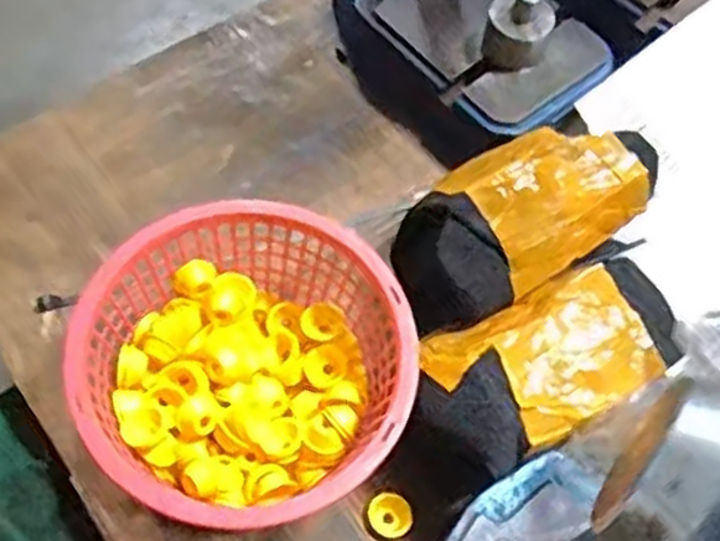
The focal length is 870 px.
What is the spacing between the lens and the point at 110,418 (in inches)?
17.17

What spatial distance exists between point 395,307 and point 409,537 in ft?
0.478

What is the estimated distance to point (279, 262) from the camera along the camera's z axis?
0.513 meters

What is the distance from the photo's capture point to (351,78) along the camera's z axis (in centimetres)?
65.3

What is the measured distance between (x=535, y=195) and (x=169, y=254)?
8.33 inches

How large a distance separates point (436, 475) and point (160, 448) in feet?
0.533

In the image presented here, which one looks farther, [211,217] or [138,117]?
[138,117]

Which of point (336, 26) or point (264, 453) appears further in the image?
point (336, 26)

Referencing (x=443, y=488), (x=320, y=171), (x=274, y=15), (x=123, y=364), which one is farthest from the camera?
(x=274, y=15)

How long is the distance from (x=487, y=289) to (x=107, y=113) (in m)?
0.307

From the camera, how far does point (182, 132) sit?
62.0 cm

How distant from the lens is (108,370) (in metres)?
0.456

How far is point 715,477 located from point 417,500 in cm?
35.9

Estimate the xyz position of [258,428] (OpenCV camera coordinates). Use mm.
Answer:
(-55, 86, 473)

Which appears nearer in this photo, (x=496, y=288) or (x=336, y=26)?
(x=496, y=288)

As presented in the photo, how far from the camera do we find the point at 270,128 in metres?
0.629

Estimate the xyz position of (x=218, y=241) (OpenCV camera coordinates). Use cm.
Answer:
(-7.9, -1.6, 48.6)

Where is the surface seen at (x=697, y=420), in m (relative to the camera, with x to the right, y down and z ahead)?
(0.065, 0.029, 0.172)

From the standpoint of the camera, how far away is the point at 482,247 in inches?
19.74

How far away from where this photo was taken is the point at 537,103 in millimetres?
601

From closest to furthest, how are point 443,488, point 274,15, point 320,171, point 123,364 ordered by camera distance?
point 123,364 < point 443,488 < point 320,171 < point 274,15

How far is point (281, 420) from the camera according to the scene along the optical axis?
486 millimetres

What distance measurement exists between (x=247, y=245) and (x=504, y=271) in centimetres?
14.8
